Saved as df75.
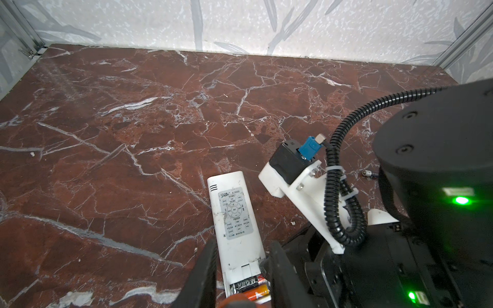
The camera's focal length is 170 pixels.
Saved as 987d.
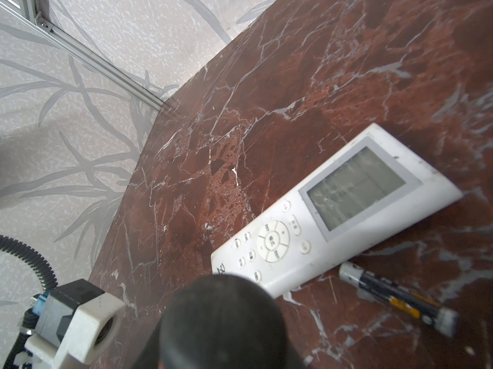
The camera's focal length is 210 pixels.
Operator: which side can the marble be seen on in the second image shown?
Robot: right
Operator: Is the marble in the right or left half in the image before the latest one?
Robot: left
